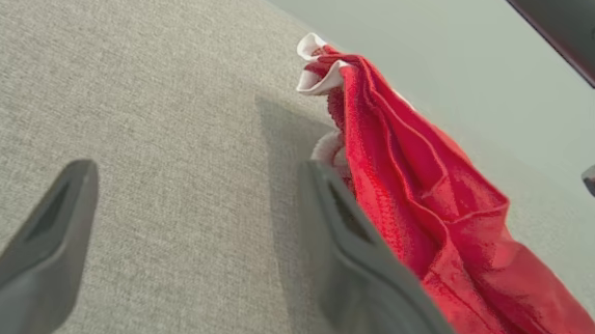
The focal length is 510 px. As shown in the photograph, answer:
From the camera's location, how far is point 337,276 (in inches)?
3.34

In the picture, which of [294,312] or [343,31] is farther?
[343,31]

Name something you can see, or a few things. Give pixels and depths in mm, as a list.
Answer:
- garment (451, 258): 189 mm

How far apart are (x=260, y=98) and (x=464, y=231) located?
0.454ft

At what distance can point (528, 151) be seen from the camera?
3.487 ft

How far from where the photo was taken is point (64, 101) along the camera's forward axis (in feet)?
0.627

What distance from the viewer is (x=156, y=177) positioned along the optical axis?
200mm

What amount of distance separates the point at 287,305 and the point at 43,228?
5.59 inches

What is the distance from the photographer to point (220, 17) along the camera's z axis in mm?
332

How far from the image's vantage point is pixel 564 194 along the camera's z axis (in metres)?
0.608

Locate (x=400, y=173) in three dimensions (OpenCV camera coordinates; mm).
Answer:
(38, 2, 207)

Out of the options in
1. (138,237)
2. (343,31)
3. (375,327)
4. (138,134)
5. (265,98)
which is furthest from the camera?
(343,31)

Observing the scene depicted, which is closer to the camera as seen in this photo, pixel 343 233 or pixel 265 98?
pixel 343 233

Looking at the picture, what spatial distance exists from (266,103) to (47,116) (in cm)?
13.6

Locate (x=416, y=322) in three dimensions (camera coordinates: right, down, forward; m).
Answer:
(0.016, 0.021, 0.074)

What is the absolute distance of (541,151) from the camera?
3.500 feet

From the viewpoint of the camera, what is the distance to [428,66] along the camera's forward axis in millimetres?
902

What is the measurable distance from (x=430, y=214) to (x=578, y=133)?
3.172 feet
